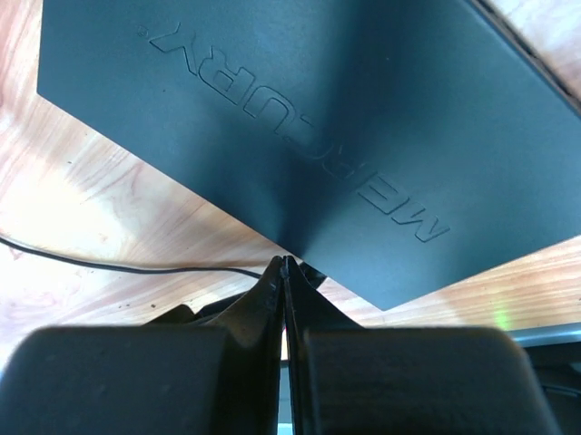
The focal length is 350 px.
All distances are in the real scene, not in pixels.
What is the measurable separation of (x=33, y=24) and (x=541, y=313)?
0.824 ft

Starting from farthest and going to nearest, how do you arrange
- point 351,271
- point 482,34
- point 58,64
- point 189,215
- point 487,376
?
point 189,215
point 351,271
point 58,64
point 482,34
point 487,376

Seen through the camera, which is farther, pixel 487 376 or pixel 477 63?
pixel 477 63

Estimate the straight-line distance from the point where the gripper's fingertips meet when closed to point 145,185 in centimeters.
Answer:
8.3

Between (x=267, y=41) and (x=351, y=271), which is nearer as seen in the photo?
(x=267, y=41)

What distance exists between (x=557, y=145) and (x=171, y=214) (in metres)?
0.165

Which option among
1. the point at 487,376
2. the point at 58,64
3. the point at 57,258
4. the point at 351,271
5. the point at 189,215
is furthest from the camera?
the point at 57,258

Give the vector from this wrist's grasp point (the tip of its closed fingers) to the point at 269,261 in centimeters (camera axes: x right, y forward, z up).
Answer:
(-0.9, 4.7, -0.5)

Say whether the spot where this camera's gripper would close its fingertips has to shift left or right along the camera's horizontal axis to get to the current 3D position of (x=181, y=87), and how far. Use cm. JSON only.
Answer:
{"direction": "left", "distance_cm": 2.9}

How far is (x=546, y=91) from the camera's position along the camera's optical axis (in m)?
0.078

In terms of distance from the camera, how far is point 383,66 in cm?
8.2

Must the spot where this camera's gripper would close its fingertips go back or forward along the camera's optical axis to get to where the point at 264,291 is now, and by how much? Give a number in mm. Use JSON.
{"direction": "back", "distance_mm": 48}

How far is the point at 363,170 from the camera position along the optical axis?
106 mm

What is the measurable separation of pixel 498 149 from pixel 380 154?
0.098 feet

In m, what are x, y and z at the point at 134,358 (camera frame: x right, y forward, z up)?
(-0.014, 0.032, -0.013)

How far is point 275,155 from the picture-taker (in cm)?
11.0

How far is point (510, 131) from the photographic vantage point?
3.38 inches

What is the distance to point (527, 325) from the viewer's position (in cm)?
18.0

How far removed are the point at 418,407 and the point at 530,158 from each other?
85mm

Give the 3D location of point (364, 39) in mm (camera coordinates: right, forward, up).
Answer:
(18, 79, 40)

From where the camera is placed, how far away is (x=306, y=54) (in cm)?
8.5

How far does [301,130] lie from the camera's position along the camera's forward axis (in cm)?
10.1

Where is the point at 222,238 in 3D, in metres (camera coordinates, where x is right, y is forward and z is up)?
(-0.035, 0.192, -0.012)

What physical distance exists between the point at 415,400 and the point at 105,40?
0.359ft

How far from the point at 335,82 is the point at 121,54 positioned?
0.060m

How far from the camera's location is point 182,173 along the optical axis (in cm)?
12.5

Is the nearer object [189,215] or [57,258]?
[189,215]
